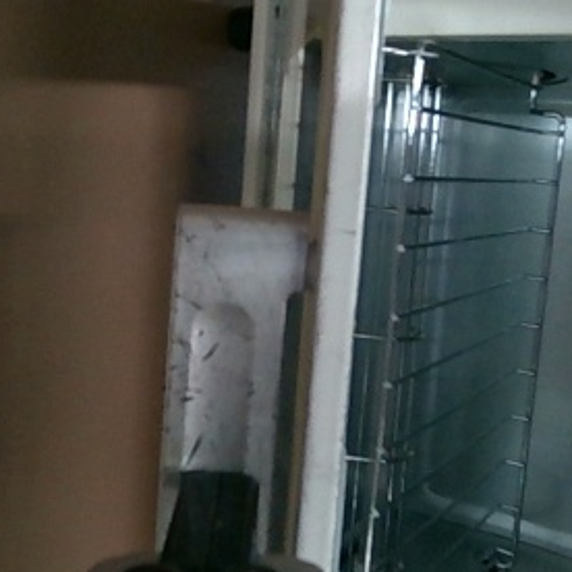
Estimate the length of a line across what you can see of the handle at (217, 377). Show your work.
True size: about 2.2 cm
Opposite edges: (168, 374), (279, 382)
Size in pixels = sqrt((279 - 168)^2 + (382 - 374)^2) = 111 px
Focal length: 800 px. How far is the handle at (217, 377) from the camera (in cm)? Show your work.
Distance from the camera = focal length * true size / size in pixels = 800 * 2.2 / 111 = 15.9 cm
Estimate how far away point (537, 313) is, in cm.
46.4
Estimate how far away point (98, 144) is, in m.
0.278
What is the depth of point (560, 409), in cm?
46.2
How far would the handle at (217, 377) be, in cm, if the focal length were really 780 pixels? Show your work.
Distance from the camera = focal length * true size / size in pixels = 780 * 2.2 / 111 = 15.5 cm
